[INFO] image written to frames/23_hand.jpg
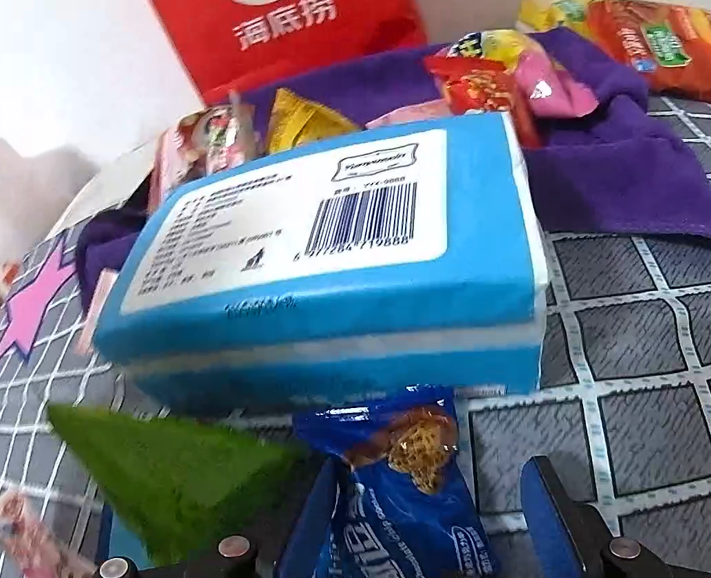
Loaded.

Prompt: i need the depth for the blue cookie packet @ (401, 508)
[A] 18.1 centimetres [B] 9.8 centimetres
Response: B

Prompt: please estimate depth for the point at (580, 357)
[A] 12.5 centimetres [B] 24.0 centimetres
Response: A

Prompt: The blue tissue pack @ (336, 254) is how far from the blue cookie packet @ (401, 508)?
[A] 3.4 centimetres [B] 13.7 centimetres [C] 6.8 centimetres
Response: C

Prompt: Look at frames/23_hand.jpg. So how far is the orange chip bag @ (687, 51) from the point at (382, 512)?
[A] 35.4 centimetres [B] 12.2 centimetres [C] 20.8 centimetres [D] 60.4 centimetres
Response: A

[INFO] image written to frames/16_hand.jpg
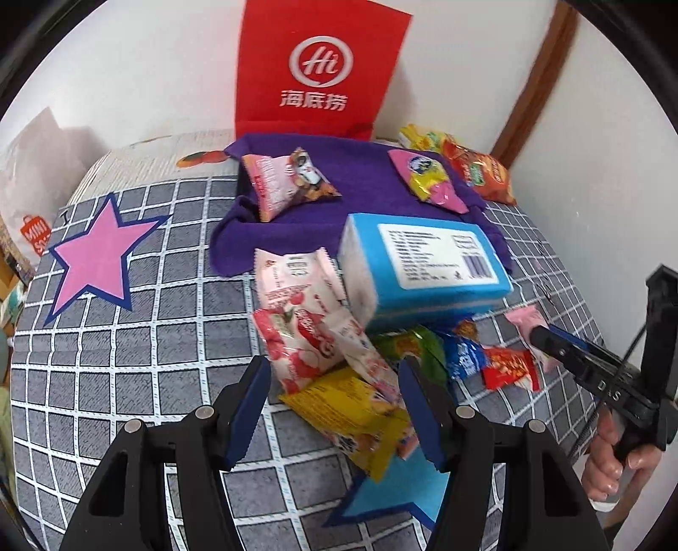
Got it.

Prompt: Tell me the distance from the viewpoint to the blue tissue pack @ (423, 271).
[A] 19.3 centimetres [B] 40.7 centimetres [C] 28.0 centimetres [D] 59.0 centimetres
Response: A

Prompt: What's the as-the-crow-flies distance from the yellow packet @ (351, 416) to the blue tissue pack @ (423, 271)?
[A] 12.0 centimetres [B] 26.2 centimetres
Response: A

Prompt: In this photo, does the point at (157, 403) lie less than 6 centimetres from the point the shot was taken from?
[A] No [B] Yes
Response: A

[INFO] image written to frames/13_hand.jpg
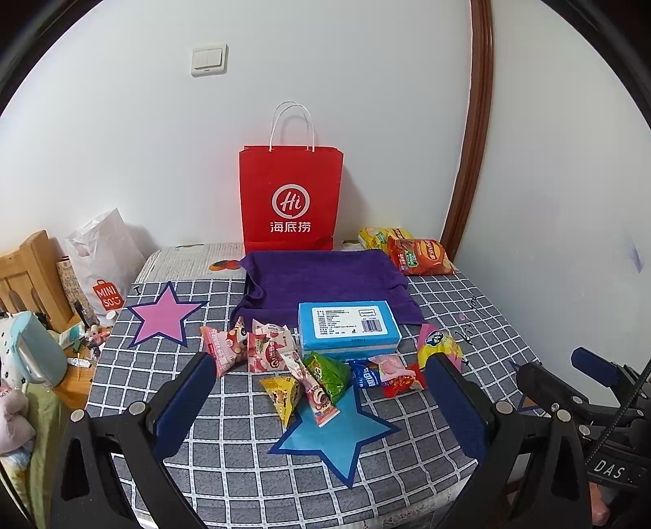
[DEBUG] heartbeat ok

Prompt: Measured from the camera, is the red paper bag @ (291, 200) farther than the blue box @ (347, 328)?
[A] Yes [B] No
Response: A

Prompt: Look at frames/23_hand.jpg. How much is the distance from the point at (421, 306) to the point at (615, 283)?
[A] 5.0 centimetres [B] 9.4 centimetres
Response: B

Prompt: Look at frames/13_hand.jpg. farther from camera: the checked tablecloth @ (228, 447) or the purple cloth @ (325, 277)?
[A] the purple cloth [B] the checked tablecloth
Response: A

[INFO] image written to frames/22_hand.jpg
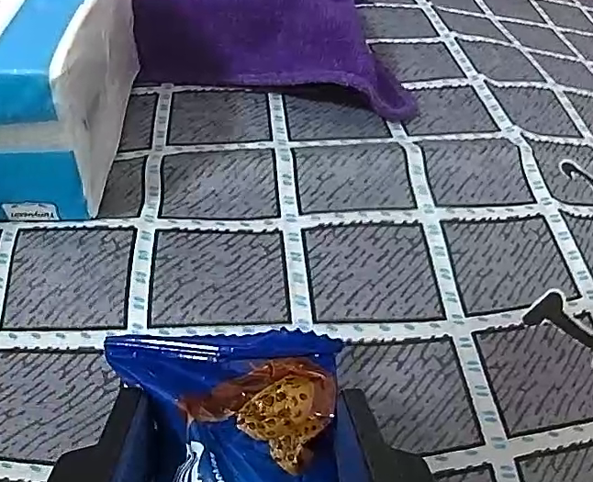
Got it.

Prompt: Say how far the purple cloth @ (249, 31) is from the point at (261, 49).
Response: 0.8 centimetres

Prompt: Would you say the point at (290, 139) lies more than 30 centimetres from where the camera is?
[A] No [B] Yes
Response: A

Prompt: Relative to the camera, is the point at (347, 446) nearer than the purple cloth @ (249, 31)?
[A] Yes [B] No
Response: A

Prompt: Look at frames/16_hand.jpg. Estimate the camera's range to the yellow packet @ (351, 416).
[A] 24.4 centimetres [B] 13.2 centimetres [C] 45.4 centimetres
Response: B

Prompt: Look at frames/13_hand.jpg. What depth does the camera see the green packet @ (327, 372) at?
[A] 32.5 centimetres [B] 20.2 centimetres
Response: A

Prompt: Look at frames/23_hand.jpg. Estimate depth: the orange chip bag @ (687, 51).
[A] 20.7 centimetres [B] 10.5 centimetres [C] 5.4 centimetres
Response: A

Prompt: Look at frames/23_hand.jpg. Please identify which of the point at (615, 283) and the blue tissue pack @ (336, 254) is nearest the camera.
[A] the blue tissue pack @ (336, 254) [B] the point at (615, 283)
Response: A

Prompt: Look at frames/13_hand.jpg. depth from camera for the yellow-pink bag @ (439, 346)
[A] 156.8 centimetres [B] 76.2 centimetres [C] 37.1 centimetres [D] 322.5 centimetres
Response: C

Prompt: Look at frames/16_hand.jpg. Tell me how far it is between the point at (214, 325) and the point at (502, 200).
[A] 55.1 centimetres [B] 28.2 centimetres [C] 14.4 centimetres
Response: A

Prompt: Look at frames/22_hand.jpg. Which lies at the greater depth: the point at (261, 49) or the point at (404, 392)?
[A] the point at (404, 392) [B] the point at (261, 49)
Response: B

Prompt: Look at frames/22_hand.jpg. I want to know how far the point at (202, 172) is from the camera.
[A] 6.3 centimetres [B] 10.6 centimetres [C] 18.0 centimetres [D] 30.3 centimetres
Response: C

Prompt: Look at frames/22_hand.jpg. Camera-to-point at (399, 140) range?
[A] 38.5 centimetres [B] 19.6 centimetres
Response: B

